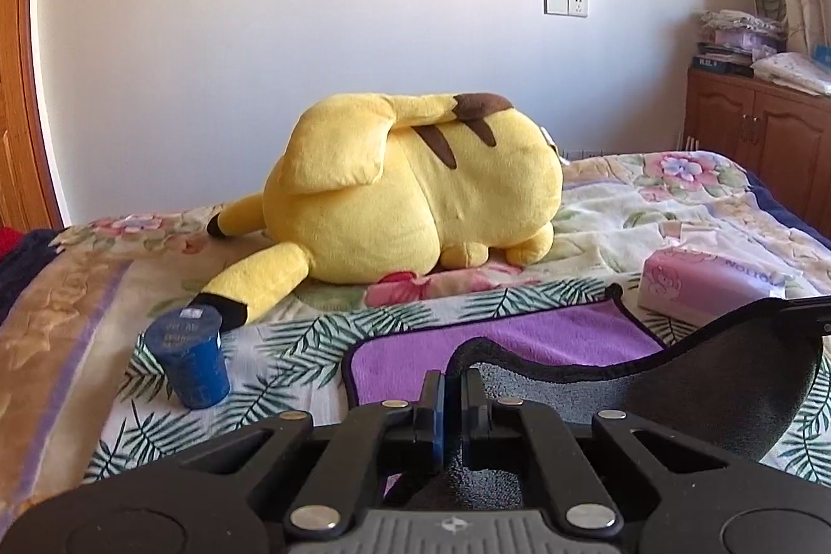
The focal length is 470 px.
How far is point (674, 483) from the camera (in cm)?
6.5
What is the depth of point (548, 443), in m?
0.083
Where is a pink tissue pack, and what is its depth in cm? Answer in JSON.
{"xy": [690, 286], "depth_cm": 42.4}
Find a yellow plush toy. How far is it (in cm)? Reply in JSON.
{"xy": [376, 187], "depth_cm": 51.5}
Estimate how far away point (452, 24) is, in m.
1.390
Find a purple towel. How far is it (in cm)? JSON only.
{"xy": [600, 334], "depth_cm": 42.1}
